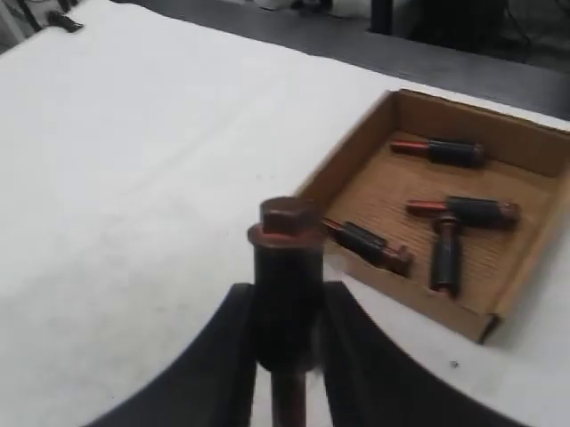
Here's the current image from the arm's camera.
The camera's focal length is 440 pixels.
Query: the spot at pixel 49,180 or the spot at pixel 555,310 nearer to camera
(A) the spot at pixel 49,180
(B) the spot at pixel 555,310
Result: (B) the spot at pixel 555,310
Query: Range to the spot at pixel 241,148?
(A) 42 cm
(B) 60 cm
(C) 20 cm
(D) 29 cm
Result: (A) 42 cm
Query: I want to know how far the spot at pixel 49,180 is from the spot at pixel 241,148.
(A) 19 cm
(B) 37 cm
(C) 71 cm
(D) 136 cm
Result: (A) 19 cm
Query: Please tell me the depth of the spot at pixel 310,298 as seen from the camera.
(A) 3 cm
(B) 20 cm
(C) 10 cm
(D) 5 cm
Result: (C) 10 cm
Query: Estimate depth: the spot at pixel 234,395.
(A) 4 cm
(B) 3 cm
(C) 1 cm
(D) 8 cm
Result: (D) 8 cm
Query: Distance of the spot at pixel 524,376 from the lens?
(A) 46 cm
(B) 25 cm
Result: (B) 25 cm
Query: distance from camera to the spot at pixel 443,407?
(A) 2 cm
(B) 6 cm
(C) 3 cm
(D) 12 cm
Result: (B) 6 cm
